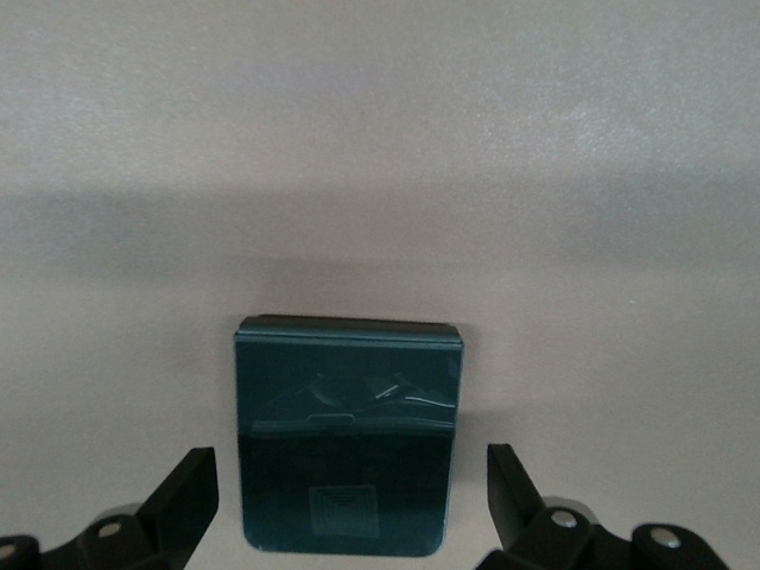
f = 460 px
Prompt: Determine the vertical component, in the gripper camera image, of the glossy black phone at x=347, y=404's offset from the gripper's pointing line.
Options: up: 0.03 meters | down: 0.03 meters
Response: up: 0.03 meters

